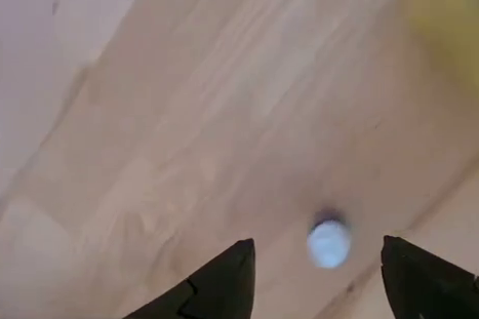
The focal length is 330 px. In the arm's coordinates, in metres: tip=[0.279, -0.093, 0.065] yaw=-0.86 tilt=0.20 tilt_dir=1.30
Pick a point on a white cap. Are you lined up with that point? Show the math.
White cap: at (328, 244)
Where the gripper would land: (318, 197)
Offset right in the picture ~ 0.005 m
Offset up in the picture ~ -0.014 m
Picture right, in the arm's axes = (cos(yaw), sin(yaw)) = (cos(-0.86), sin(-0.86)) = (0.652, -0.758)
Picture up, in the arm's axes = (-sin(yaw), cos(yaw)) = (0.758, 0.652)
Move = offset right * picture right + offset up * picture up = 0.005 * (0.652, -0.758) + (-0.014) * (0.758, 0.652) = (-0.007, -0.013) m
New position = tip + move = (0.279, -0.093) + (-0.007, -0.013) = (0.272, -0.106) m
Distance to move = sqrt((-0.007)**2 + (-0.013)**2) = 0.015 m
Lined up (within 0.02 m)? 0.015 < 0.02, so yes
